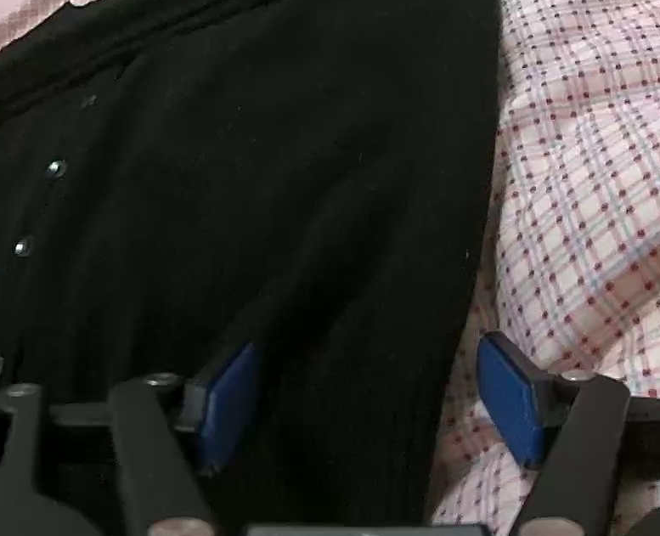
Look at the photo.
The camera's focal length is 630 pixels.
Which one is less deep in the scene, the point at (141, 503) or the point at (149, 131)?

the point at (141, 503)

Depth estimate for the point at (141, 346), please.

about 0.196 m

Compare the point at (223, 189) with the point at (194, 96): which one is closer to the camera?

the point at (223, 189)

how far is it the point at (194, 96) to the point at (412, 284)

about 0.155 m

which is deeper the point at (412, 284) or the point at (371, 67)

the point at (371, 67)

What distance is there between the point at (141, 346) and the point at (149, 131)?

about 0.115 m

